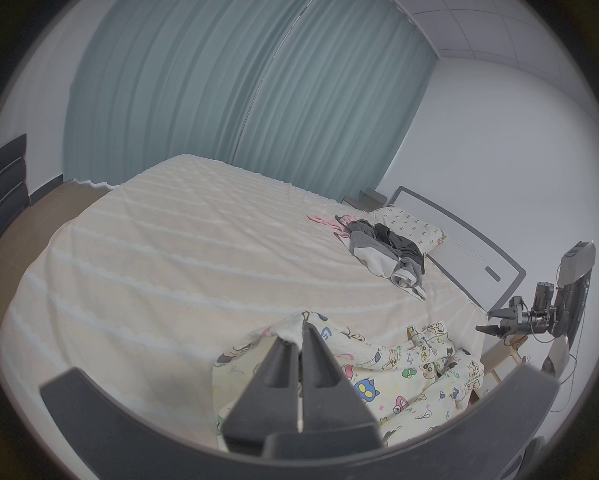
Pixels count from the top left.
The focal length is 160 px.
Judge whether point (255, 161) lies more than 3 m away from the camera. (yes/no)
No.
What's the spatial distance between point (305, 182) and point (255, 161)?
53.2 cm.
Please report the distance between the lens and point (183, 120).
87.1 cm.
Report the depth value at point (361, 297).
37.8 cm.
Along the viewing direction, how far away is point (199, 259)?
27.1 cm.
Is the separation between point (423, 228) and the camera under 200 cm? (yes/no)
Yes.
